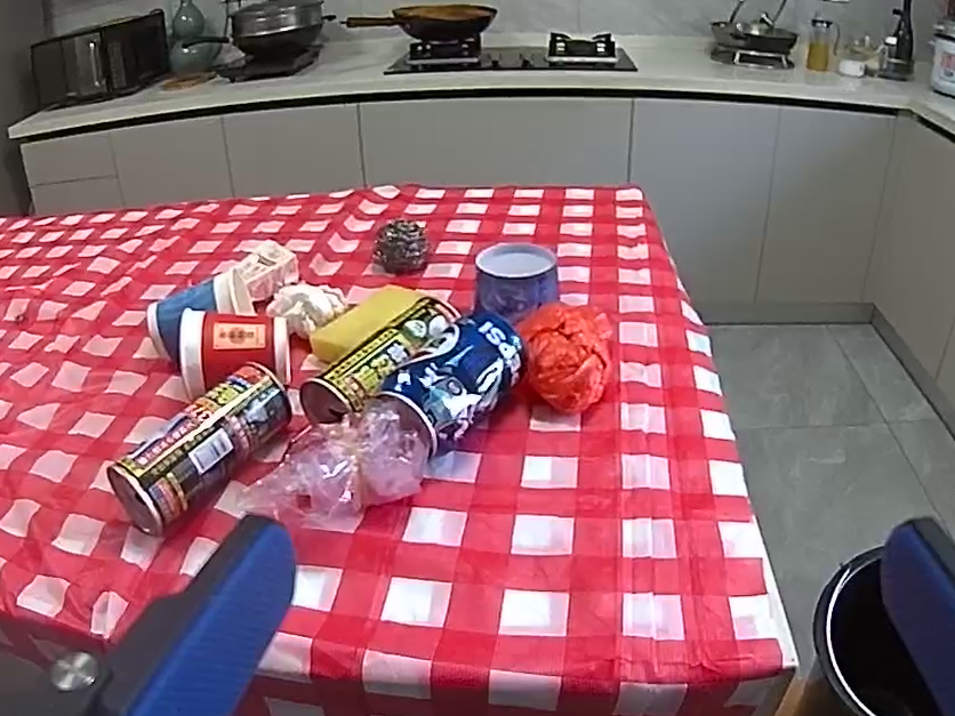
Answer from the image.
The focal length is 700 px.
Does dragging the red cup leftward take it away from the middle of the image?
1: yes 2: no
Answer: 1: yes
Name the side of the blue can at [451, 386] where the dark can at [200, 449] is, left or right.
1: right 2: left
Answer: 2: left
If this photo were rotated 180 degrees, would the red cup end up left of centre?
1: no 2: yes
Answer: 1: no
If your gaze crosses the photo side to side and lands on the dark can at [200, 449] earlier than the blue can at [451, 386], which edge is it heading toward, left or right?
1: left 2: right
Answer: 2: right
